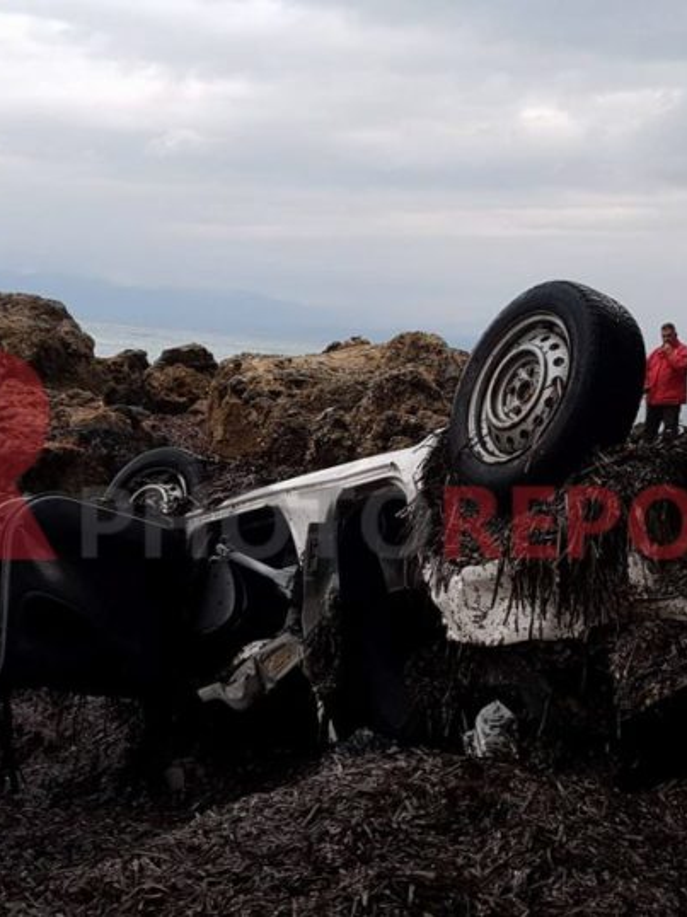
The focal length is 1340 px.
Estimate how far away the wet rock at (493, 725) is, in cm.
444.5
